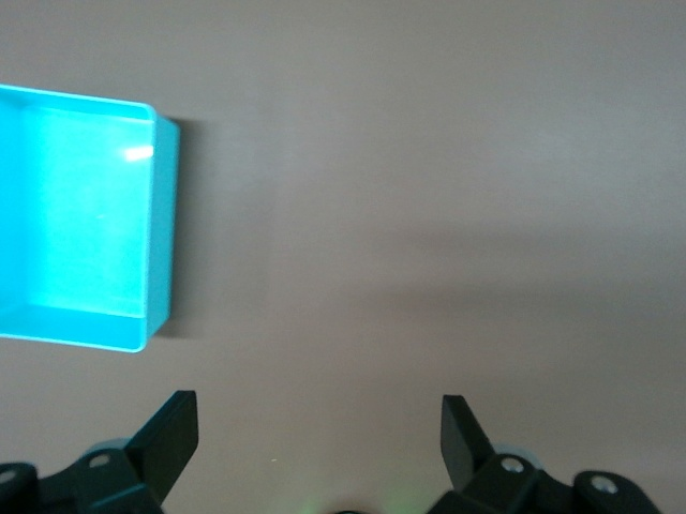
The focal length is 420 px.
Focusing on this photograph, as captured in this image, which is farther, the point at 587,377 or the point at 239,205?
the point at 587,377

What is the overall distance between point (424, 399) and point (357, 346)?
0.145m

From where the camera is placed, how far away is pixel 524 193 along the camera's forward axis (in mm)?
616

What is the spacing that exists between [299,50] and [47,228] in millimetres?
461

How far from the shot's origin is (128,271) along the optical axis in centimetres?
63.5

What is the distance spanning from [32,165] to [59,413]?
0.400m

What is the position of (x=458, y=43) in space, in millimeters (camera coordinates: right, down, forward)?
(157, -306, 578)

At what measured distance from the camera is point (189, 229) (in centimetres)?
62.5

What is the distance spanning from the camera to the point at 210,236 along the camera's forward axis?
627 mm

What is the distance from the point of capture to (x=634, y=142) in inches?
23.76

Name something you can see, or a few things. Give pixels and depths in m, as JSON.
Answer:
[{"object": "bin", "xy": [161, 235], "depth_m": 0.576}]

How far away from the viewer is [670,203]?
0.620 meters

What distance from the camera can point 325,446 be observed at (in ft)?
2.267

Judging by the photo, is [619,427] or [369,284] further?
[619,427]

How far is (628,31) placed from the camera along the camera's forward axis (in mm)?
577

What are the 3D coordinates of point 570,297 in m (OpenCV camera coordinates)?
(0.351, 0.056, 0.645)

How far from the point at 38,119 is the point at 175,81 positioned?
20.9 cm

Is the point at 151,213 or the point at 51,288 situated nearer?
the point at 151,213
